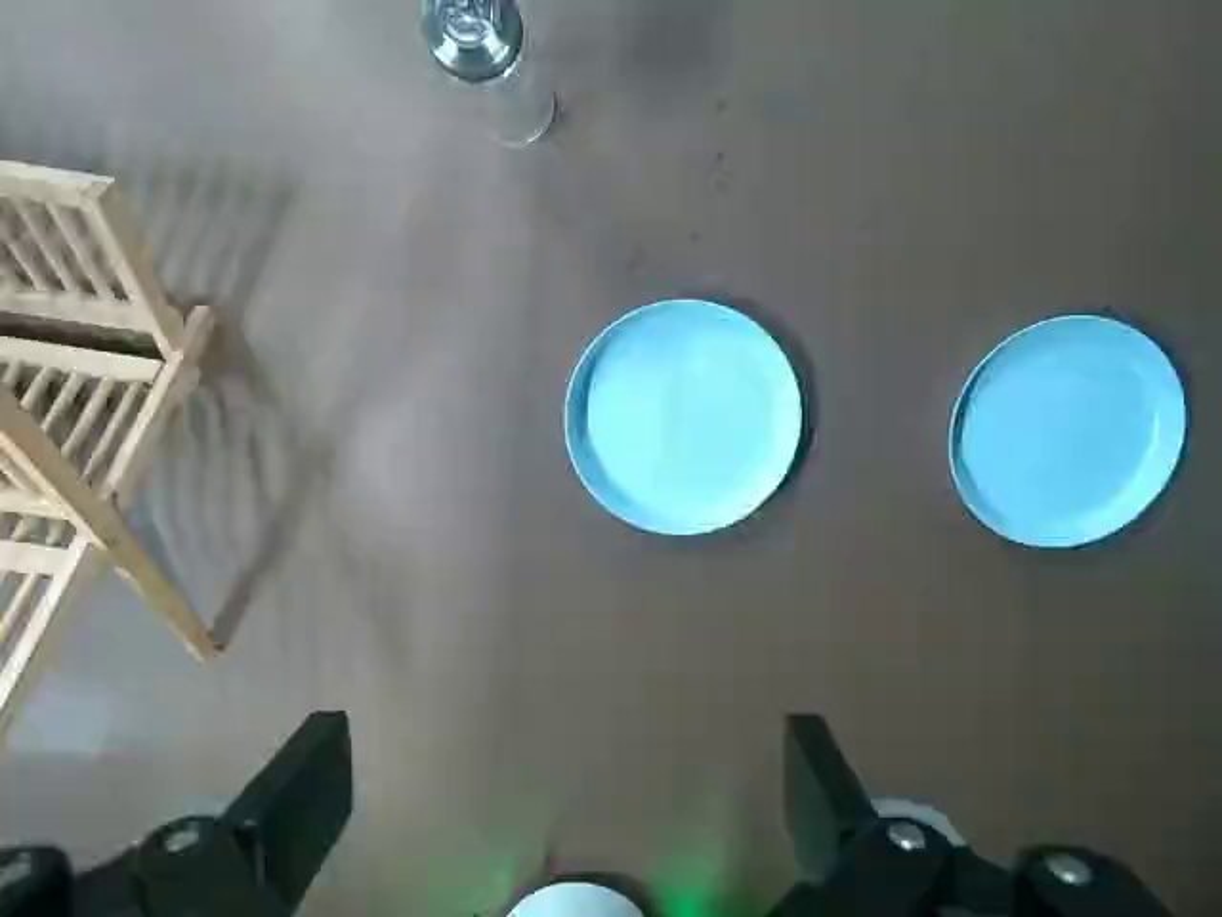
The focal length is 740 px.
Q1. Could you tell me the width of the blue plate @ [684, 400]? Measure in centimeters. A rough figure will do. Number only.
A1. 18

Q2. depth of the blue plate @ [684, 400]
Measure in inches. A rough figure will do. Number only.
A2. 23

